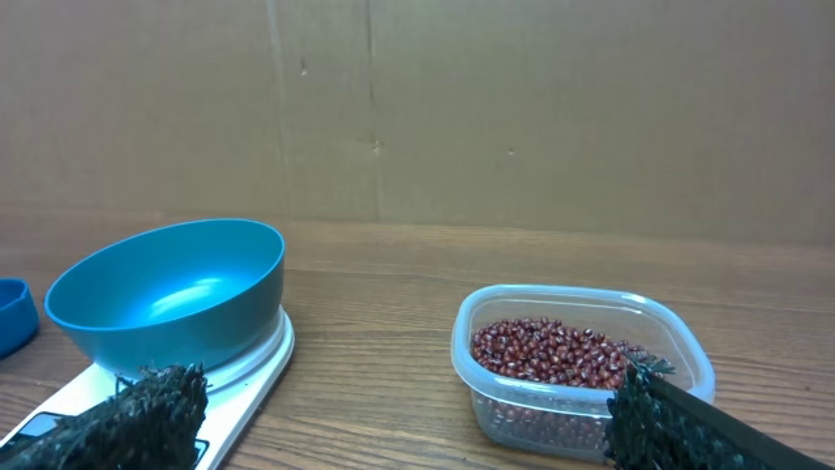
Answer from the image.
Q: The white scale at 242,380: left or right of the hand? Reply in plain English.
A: I'm going with left.
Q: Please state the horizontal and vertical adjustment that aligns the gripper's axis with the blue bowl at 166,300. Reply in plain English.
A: You'd move 0.229 meters left and 0.146 meters down.
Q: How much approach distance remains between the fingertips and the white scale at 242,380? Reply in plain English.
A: Close to 0.174 meters.
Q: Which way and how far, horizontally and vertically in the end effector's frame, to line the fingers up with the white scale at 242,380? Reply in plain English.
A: You'd move 0.133 meters left and 0.165 meters down.
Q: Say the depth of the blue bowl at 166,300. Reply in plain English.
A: Looks like 0.386 meters.
